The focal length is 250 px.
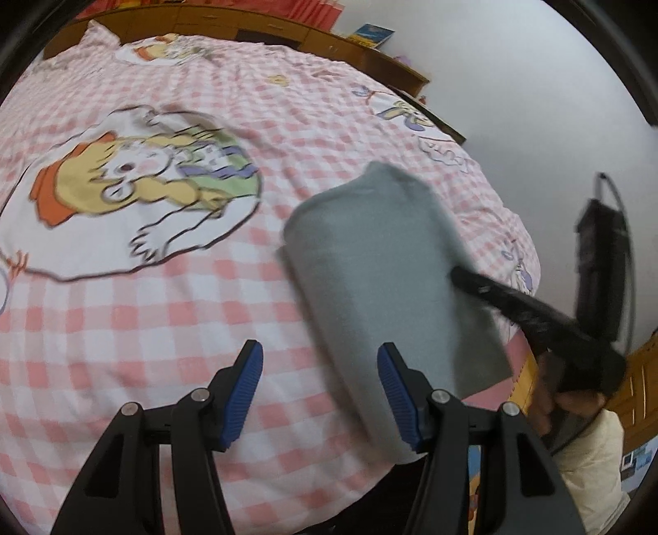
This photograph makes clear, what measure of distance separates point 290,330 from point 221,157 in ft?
0.675

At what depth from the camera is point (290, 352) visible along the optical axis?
6.42 inches

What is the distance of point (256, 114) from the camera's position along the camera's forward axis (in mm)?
320

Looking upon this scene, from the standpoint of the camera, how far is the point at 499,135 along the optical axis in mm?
1225

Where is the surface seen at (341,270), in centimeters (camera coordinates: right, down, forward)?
(1.5, -0.7, 16.7)

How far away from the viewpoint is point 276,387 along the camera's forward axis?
5.73 inches

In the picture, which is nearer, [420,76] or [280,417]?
[280,417]

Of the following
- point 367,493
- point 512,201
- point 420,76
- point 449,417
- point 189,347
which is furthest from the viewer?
point 420,76

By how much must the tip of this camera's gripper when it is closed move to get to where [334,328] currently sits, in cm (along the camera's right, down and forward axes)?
(1.1, -0.4, 3.0)

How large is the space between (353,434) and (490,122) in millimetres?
2076

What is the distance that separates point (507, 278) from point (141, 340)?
50.2cm

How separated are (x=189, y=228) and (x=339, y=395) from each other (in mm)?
166

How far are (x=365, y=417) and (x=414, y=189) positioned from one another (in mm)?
182

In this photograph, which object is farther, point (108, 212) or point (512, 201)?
point (512, 201)

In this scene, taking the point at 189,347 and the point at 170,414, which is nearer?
the point at 170,414

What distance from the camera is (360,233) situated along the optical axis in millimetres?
177

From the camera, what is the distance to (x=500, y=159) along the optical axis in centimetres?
128.8

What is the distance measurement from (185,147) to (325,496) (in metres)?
0.353

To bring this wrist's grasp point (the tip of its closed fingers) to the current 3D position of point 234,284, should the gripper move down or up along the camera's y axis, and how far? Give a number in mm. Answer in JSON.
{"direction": "up", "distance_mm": 32}

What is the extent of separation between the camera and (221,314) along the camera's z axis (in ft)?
0.495

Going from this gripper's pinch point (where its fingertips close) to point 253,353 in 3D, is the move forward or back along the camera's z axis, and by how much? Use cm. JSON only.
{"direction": "back", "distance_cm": 2.2}

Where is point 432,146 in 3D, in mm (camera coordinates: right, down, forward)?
(256, -305, 471)

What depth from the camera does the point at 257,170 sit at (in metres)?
0.259

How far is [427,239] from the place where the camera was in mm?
185

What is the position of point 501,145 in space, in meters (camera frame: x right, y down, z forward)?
(1.294, -0.960, 1.244)

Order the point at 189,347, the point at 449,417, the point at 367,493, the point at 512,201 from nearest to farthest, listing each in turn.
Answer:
1. the point at 449,417
2. the point at 189,347
3. the point at 367,493
4. the point at 512,201

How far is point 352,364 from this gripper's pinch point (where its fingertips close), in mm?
35
